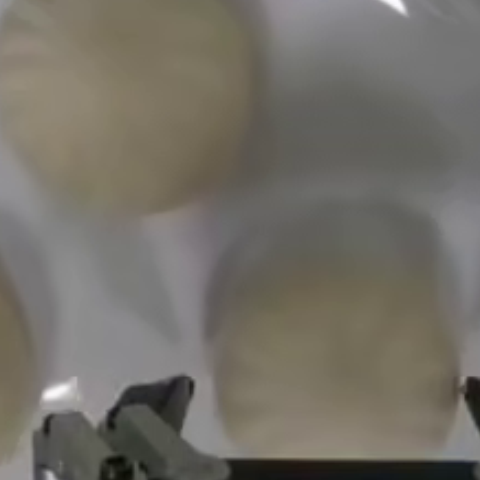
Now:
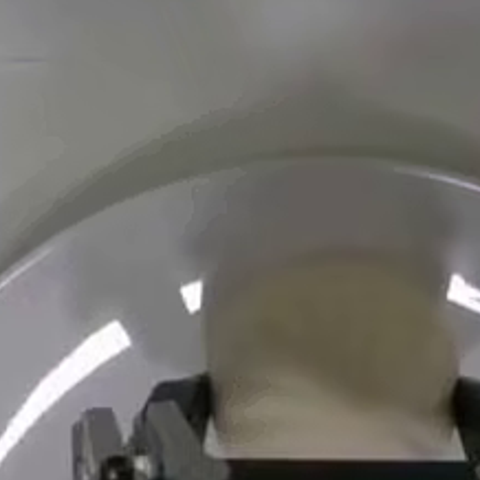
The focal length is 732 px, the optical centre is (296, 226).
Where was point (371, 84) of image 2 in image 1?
out of view
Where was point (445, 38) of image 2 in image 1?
out of view
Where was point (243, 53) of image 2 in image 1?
out of view
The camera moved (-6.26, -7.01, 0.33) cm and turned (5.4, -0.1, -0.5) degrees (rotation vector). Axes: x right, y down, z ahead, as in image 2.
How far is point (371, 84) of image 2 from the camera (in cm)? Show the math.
In image 1: out of view, so can't triangulate
Estimated depth ≈ 25.2 cm
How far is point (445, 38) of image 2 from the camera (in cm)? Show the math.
In image 1: out of view, so can't triangulate
Estimated depth ≈ 25.6 cm
